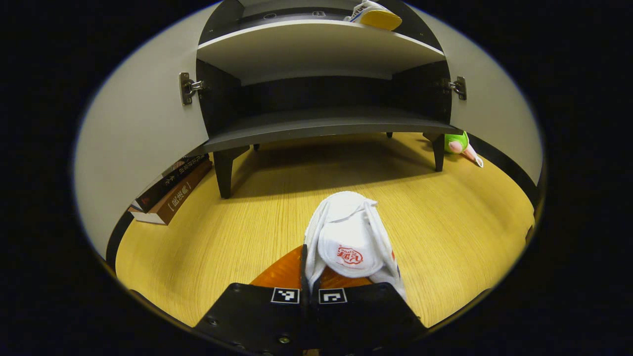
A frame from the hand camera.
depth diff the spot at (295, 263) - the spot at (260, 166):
-27.0 cm.
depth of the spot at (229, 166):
26.1 cm.
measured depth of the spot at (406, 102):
34.8 cm.
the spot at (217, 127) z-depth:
24.5 cm.
